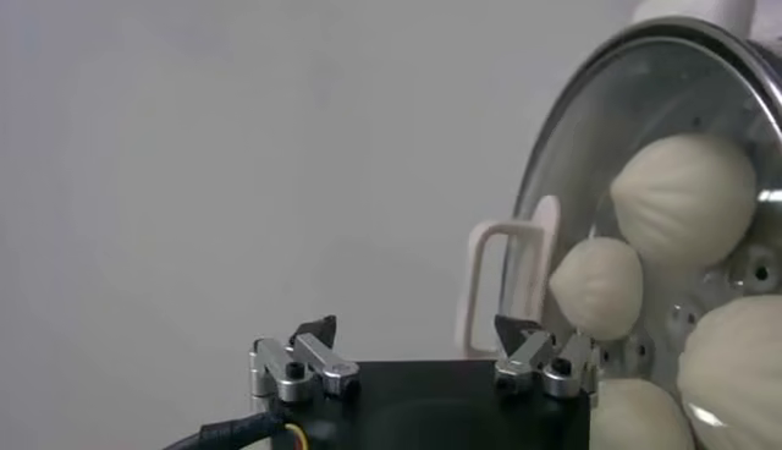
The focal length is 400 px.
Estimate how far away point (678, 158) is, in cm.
21.1
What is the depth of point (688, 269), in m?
0.24
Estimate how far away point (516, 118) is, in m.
0.55
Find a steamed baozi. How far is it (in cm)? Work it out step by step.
Location: (684, 198)
Endpoints: (646, 146), (728, 254)
Size in pixels = √((728 − 646)² + (254 − 146)²) = 136 px
Actual size ≈ 7.1 cm
Depth = focal length × actual size / size in pixels = 400 × 7.1 / 136 = 20.9 cm
